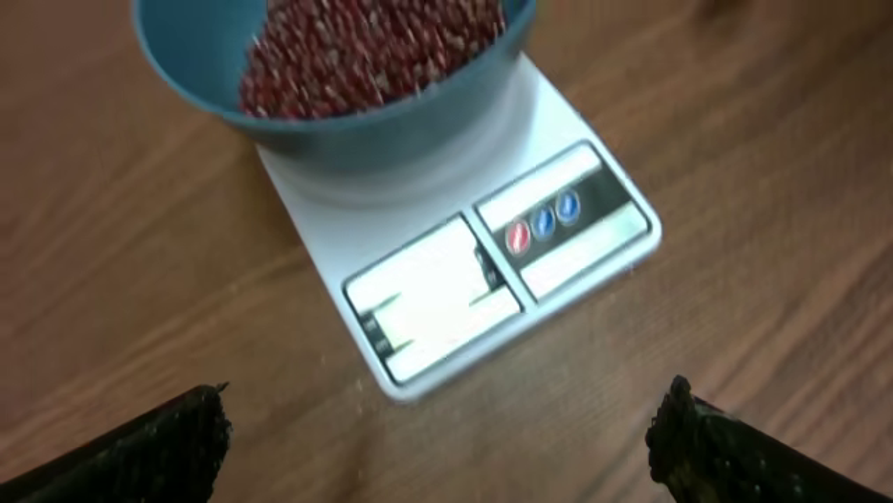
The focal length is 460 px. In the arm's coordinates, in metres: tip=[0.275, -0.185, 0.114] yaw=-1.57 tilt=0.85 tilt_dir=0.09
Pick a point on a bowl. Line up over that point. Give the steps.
Bowl: at (336, 123)
Spot straight below the gripper: (473, 426)
Gap right in the picture ≈ -0.038 m
Gap up in the picture ≈ 0.088 m
Picture right, in the arm's axes = (cos(yaw), sin(yaw)) = (cos(-1.57), sin(-1.57)) = (0.001, -1.000)
Picture up, in the arm's axes = (-sin(yaw), cos(yaw)) = (1.000, 0.001)
Move = gap right × picture right + gap up × picture up = -0.038 × (0.001, -1.000) + 0.088 × (1.000, 0.001) = (0.088, 0.038) m
New position = tip + move = (0.275, -0.185) + (0.088, 0.038) = (0.363, -0.147) m
Length of the move = √(0.088² + 0.038²) = 0.096 m
Lined up before the move (within 0.02 m)? 0.096 ≥ 0.02, so no
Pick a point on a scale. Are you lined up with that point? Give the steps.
Scale: at (461, 280)
Spot straight below the gripper: (473, 426)
Gap right in the picture ≈ -0.004 m
Gap up in the picture ≈ 0.063 m
Picture right, in the arm's axes = (cos(yaw), sin(yaw)) = (cos(-1.57), sin(-1.57)) = (0.001, -1.000)
Picture up, in the arm's axes = (-sin(yaw), cos(yaw)) = (1.000, 0.001)
Move = gap right × picture right + gap up × picture up = -0.004 × (0.001, -1.000) + 0.063 × (1.000, 0.001) = (0.063, 0.004) m
New position = tip + move = (0.275, -0.185) + (0.063, 0.004) = (0.338, -0.181) m
Length of the move = √(0.063² + 0.004²) = 0.063 m
Lined up (within 0.02 m)? 0.063 ≥ 0.02, so no
